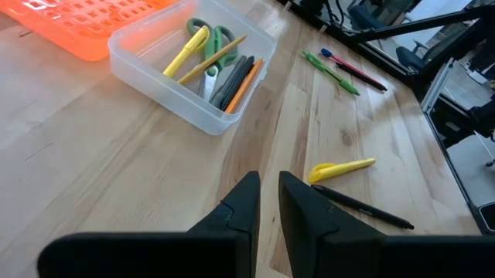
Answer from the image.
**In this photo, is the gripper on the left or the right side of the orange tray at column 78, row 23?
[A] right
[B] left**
[A] right

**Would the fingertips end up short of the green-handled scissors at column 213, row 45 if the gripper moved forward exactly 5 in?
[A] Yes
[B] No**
[A] Yes

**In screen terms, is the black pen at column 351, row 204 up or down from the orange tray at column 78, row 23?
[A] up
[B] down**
[B] down

